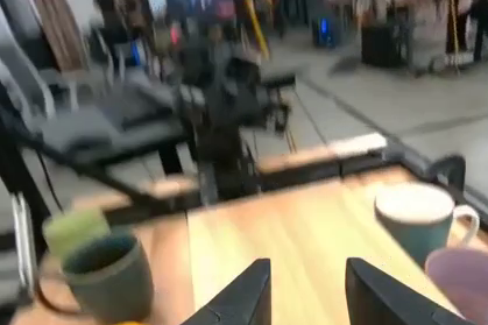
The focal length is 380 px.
* **alignment offset from the tool axis to the lavender mug at (478, 280):** 20.8 cm to the right, then 16.5 cm down
* **Euclidean distance to the handle at (461, 211) from fingertips:** 43.6 cm
* **the lavender mug at (478, 280) along-axis offset from fingertips:** 26.4 cm
